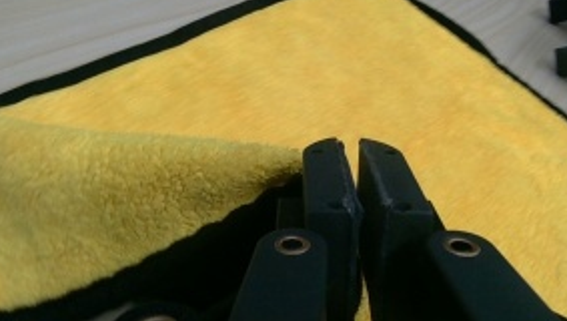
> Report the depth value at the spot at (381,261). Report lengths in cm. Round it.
8
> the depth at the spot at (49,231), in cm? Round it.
15
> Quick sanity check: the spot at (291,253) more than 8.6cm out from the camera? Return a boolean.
False
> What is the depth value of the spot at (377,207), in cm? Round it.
8
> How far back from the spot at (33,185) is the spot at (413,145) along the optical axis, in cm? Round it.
8
